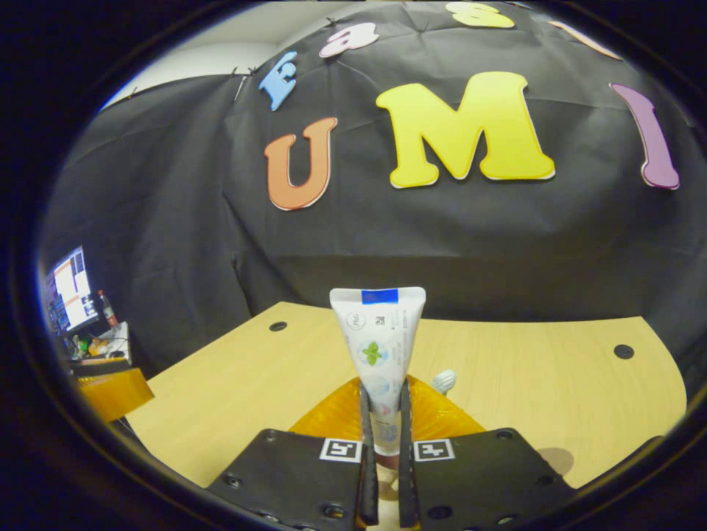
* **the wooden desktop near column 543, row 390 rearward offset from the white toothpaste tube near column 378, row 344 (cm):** 11.1
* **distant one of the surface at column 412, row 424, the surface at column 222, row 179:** surface at column 222, row 179
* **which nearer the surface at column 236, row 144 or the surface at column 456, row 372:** surface at column 456, row 372
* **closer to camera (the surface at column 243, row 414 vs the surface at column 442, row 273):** surface at column 243, row 414
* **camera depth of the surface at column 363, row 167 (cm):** 49.6
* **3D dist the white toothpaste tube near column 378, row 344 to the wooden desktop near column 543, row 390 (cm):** 34.2
